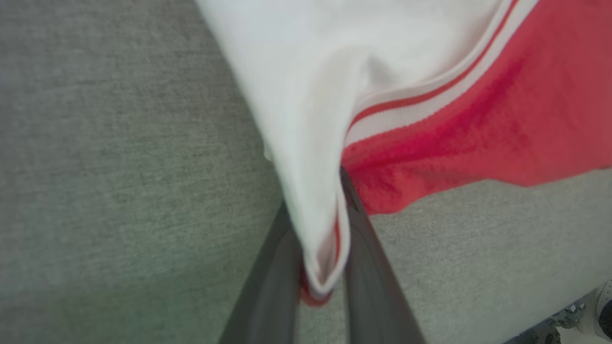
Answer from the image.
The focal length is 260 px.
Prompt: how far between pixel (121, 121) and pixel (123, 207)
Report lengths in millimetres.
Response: Roughly 26 millimetres

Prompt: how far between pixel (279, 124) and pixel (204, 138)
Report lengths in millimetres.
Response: Roughly 24 millimetres

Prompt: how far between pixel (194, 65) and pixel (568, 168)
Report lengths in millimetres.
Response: Roughly 180 millimetres

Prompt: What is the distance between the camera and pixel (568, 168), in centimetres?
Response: Roughly 12.5 centimetres

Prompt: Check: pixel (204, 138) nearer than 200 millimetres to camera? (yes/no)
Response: Yes

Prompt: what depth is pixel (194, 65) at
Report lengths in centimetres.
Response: Roughly 7.6 centimetres

